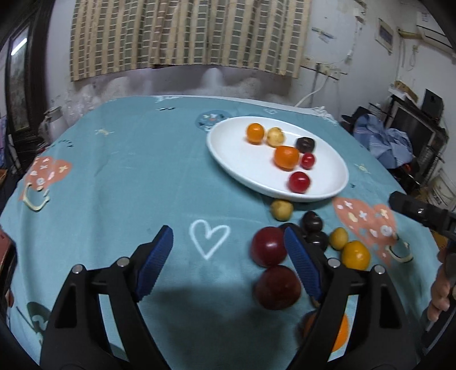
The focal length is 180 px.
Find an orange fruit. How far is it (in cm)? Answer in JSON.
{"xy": [285, 156], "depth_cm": 26.5}
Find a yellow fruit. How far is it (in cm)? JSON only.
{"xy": [339, 236], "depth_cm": 17.0}
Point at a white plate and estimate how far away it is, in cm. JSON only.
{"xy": [249, 163], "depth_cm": 28.3}
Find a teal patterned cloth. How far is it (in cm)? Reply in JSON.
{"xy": [140, 170], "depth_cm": 24.1}
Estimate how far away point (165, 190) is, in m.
0.220
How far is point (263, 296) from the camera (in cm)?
11.4
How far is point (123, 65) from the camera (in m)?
0.675
